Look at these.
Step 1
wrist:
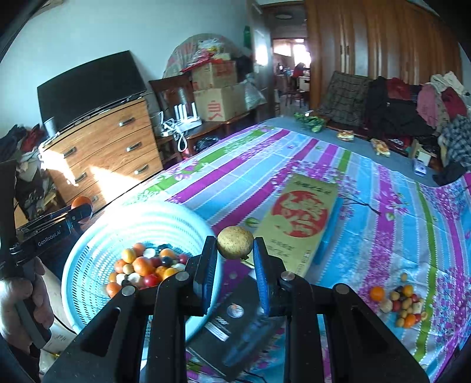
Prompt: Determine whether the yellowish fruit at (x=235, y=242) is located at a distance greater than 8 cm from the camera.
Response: Yes.

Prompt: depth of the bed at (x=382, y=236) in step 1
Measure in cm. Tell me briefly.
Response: The depth is 39.9 cm.

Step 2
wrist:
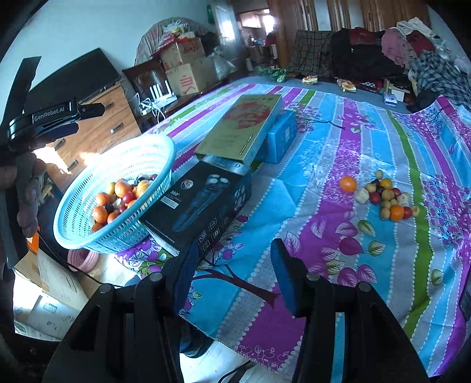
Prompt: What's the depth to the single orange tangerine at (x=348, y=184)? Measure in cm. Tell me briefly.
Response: Estimated at 33.2 cm.

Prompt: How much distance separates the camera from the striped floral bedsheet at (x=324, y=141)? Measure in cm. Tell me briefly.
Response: Approximately 47.0 cm.

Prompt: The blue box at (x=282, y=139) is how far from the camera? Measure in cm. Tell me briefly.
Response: Roughly 42.1 cm.

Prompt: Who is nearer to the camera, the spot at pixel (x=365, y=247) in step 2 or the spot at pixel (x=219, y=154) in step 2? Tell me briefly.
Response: the spot at pixel (x=365, y=247) in step 2

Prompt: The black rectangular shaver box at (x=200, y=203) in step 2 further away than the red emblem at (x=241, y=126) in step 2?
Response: No.

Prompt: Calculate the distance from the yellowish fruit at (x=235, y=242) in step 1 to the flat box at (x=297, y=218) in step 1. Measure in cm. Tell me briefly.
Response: Just about 25.7 cm.

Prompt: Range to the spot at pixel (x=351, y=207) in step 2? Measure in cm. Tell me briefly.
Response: 31.4 cm from the camera.

